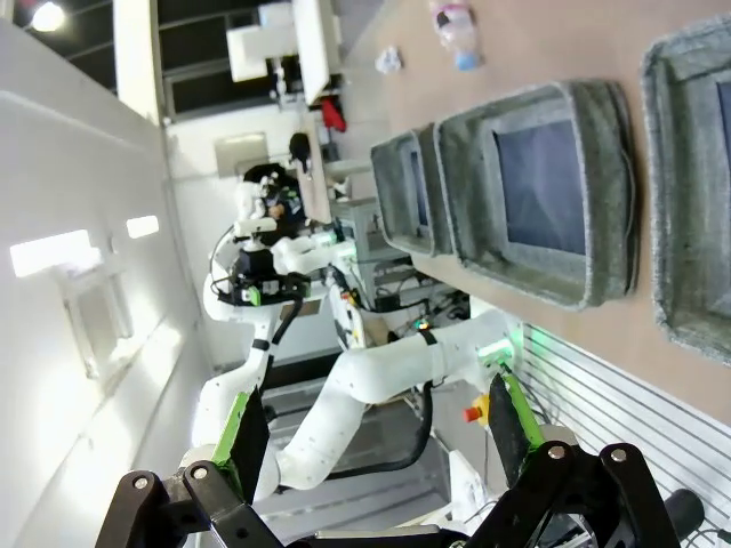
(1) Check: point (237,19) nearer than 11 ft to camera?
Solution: nope
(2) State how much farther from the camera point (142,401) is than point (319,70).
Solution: 3.6 ft.
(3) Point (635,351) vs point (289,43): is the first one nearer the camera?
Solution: yep
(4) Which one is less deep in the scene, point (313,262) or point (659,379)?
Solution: Point (659,379) is closer to the camera.
